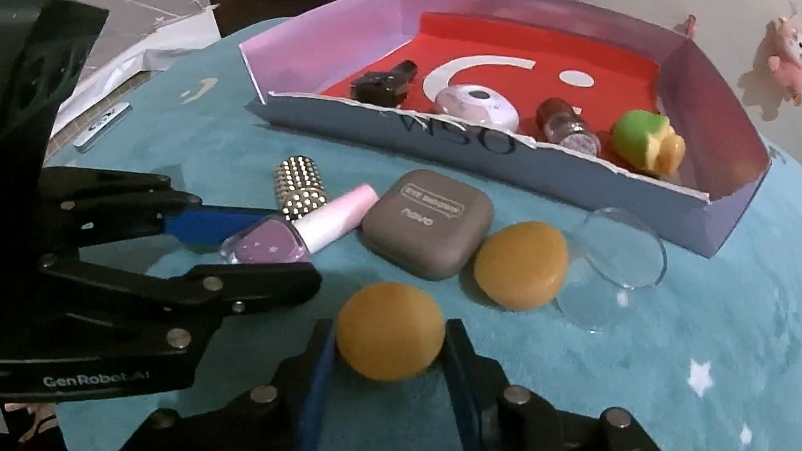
Q1. If the green-and-yellow toy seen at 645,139 slid steadily leftward across the picture while the nail polish bottle seen at 274,239 stayed put, would their side-to-side gap shrink at first?
A1. yes

Q2. Measuring how far the green-and-yellow toy is from the taupe rounded-rectangular compact, with the tape's end hooked on the taupe rounded-rectangular compact, which way does the tape run across the photo: right or left?
A2. right

Q3. If the nail polish bottle seen at 274,239 and the taupe rounded-rectangular compact were swept rightward together in the camera's view, which of the taupe rounded-rectangular compact or the nail polish bottle seen at 274,239 would be at the back, liable to be bumped from behind?
A3. the nail polish bottle

Q4. With pixel rows counted downward from the top edge, which has the smaller row number, the green-and-yellow toy or the nail polish bottle seen at 274,239?
A4. the green-and-yellow toy

